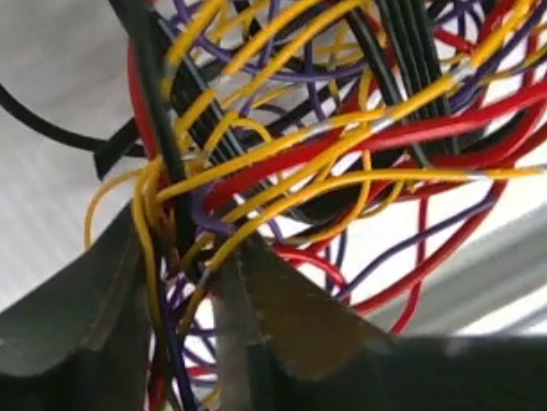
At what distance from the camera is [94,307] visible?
86 mm

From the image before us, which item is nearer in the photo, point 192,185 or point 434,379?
point 434,379

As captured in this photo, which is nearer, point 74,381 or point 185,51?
point 74,381

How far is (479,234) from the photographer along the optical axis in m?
0.251

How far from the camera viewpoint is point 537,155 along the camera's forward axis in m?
0.237

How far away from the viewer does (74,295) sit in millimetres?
90

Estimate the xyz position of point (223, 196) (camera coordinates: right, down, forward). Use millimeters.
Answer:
(-9, -2, 123)

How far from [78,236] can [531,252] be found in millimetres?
165

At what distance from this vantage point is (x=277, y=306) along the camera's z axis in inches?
3.49

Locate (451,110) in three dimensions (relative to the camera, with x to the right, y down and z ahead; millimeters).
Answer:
(32, -17, 130)

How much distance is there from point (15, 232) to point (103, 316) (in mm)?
111

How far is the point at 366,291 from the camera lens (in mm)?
243

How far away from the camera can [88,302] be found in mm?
88

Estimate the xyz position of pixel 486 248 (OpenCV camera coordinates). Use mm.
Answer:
(73, 14, 258)

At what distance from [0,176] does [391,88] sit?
0.100 metres

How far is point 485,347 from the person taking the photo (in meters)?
0.036

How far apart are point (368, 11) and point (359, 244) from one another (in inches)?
4.32

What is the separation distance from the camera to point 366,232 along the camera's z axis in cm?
22.9

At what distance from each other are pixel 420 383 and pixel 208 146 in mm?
97

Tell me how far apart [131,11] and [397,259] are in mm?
149
